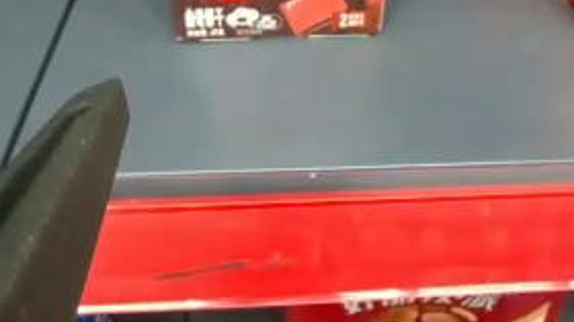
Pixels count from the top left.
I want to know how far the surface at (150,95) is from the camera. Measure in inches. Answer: 10.7 inches
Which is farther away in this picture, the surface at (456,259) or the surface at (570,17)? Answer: the surface at (570,17)
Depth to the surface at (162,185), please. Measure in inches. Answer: 9.4 inches
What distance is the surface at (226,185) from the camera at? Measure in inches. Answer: 9.4 inches
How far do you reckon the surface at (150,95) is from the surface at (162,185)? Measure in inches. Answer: 2.0 inches
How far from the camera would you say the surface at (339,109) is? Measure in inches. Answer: 10.4 inches
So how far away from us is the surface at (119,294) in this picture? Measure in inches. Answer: 9.6 inches
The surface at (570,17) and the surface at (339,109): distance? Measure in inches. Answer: 5.5 inches
